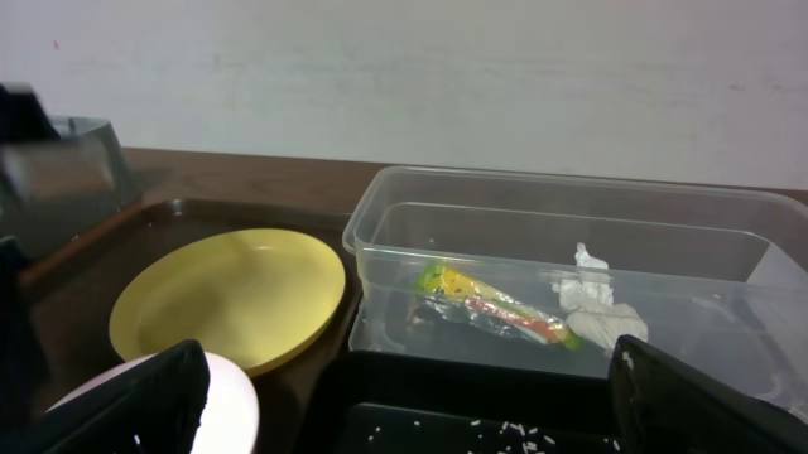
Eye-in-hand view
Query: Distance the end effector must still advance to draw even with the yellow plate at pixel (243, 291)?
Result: 235 millimeters
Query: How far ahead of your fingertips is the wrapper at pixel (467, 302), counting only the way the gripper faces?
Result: 163 millimeters
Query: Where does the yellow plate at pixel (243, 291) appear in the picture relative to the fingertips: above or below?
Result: above
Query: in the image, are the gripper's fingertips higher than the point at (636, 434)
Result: yes
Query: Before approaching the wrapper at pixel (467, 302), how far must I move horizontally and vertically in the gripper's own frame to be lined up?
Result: right 45 millimeters and down 94 millimeters
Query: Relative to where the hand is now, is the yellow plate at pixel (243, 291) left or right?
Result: left
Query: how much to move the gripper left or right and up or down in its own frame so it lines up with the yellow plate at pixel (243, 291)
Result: left 142 millimeters and down 135 millimeters
